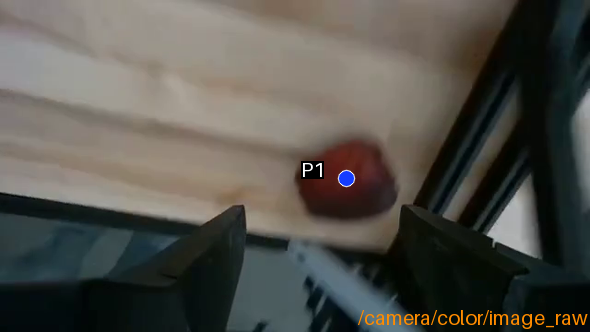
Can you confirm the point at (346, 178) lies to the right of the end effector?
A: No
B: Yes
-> B
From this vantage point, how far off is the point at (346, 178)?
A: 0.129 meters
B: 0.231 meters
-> B
